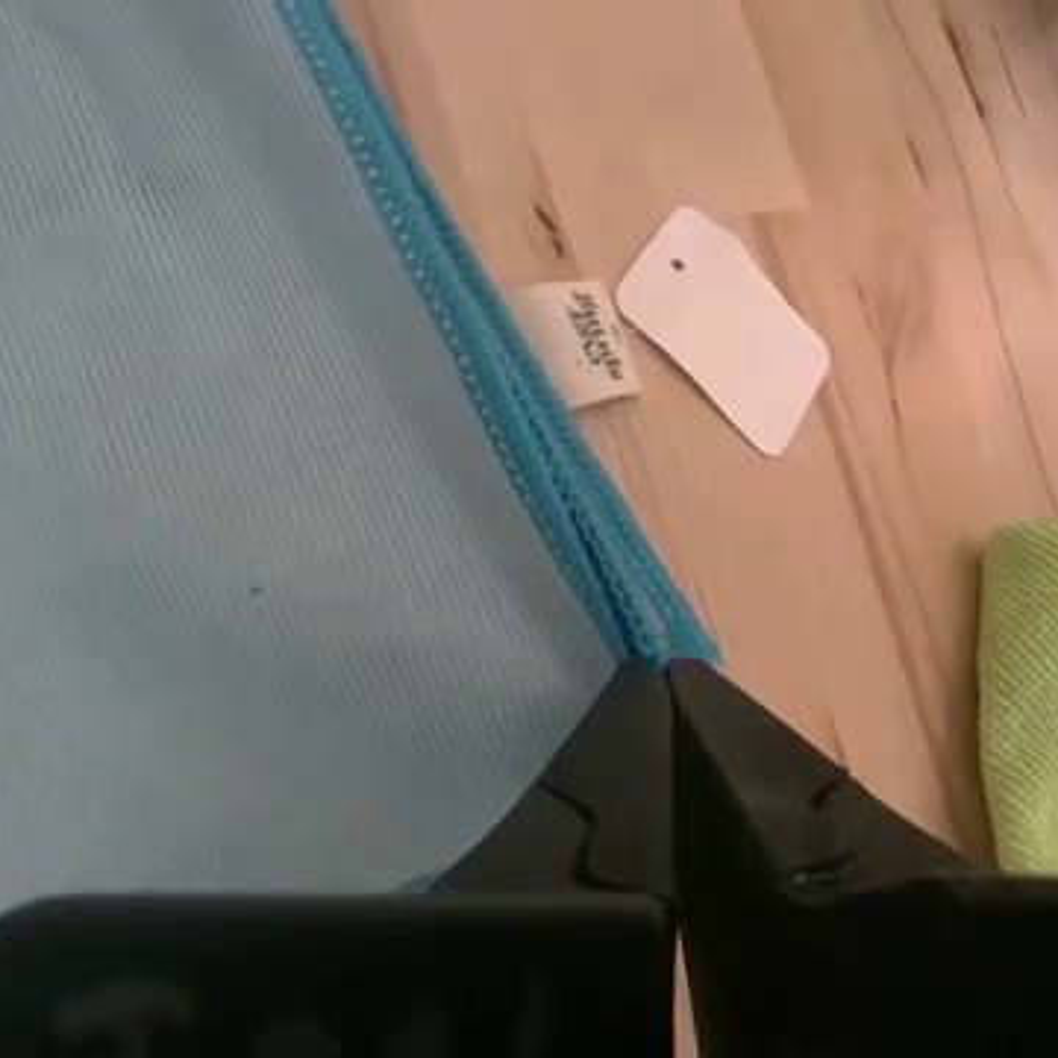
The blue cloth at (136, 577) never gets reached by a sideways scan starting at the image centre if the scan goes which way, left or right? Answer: right
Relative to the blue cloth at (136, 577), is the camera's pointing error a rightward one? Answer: yes
